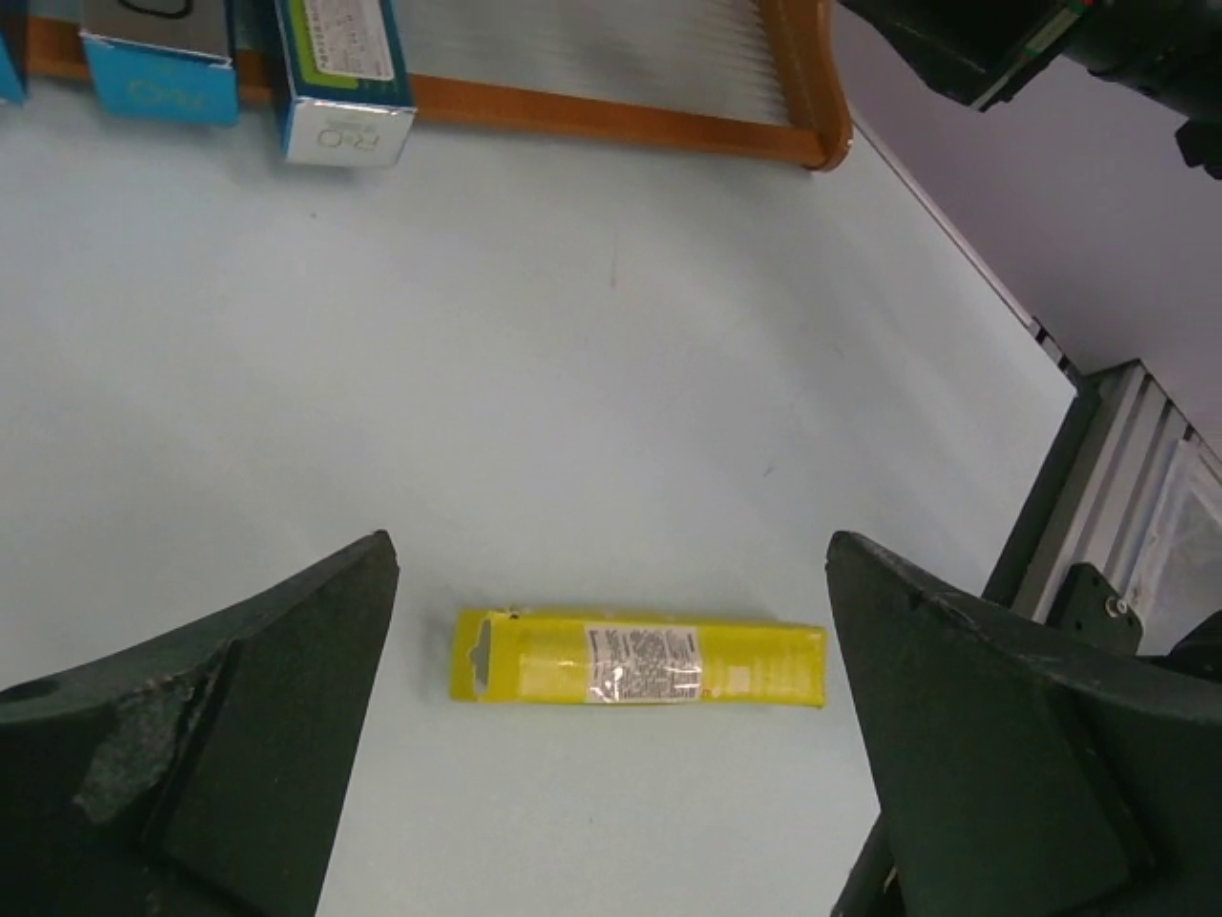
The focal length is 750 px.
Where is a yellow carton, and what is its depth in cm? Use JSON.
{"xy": [516, 654], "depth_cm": 29.6}
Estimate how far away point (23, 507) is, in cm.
26.7
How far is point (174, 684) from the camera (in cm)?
7.8
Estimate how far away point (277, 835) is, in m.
0.099
